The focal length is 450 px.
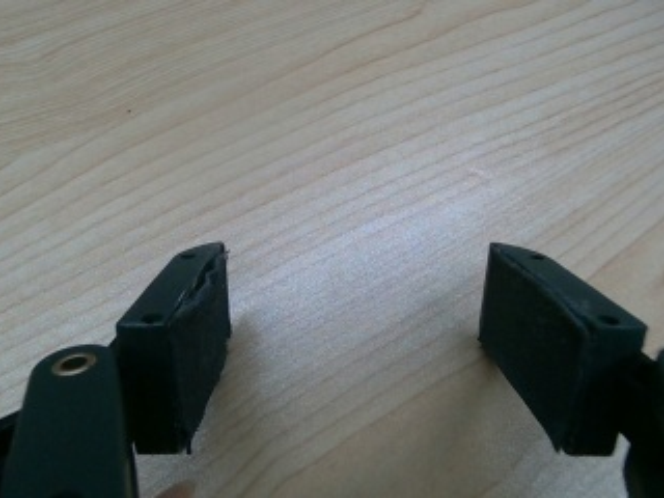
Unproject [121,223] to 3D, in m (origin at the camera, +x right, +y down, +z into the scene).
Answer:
(-0.059, -0.007, 0.124)

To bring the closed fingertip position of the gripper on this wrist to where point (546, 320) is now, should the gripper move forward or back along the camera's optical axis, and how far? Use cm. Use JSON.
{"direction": "back", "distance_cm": 3.9}

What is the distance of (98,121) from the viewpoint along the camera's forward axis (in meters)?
0.144

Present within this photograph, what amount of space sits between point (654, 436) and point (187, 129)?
13.7 cm

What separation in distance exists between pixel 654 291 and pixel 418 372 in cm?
6.6

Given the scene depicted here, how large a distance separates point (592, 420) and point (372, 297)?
5.5 centimetres

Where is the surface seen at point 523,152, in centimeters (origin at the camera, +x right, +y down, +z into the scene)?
(5.9, -3.0, 14.1)

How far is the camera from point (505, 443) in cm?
9.7

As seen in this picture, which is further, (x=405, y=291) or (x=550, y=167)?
(x=550, y=167)

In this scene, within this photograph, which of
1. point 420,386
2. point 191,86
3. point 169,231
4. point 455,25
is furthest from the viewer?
point 455,25

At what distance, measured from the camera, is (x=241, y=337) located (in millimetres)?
108

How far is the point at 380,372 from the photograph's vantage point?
104mm

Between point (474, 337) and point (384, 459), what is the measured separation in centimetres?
3.6

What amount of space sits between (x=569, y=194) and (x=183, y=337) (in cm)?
11.6

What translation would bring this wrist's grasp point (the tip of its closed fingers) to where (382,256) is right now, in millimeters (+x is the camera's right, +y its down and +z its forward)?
(9, -6, 7)

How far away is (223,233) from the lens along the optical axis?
12.3 cm

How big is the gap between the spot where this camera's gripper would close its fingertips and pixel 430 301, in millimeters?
21

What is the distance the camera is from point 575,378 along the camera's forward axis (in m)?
0.068

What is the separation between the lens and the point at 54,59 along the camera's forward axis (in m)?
0.161

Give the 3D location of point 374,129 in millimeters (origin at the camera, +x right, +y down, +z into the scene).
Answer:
(13, -38, 144)

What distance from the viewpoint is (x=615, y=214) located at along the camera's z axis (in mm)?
129

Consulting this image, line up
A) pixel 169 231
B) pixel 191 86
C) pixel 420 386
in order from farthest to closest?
pixel 191 86, pixel 169 231, pixel 420 386

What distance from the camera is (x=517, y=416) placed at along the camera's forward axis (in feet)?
0.329

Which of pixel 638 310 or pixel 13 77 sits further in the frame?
pixel 13 77

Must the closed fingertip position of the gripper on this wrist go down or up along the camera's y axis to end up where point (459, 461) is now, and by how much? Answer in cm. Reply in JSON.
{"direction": "down", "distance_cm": 3.7}

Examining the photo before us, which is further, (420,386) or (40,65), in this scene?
(40,65)

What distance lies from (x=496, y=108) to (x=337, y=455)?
118 millimetres
